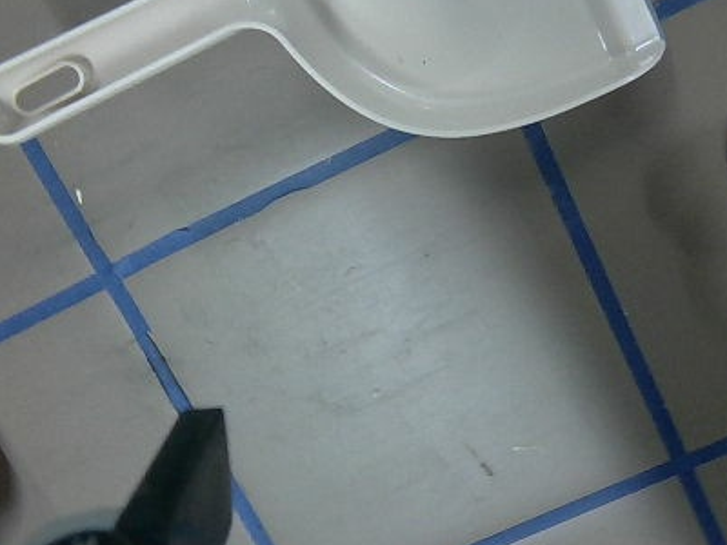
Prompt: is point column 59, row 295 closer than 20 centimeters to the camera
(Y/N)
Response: N

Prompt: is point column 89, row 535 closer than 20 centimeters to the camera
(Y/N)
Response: Y

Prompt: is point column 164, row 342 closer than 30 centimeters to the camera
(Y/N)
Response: N

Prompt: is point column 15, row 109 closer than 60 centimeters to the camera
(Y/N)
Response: Y

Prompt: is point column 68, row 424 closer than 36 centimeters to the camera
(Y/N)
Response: N

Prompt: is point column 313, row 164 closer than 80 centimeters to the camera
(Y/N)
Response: Y

